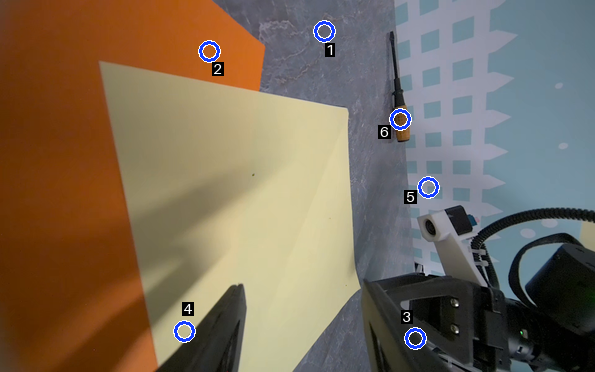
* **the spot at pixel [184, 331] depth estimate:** 3.9in
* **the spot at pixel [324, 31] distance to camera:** 7.3in
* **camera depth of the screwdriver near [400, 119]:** 13.5in
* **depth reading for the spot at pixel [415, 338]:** 2.5in
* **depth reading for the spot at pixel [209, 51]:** 4.1in
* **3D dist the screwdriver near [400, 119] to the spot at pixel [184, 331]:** 14.4in
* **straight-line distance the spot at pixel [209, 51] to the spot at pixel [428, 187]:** 21.0in
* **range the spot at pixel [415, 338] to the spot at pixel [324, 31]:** 8.3in
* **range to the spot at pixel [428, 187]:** 19.6in
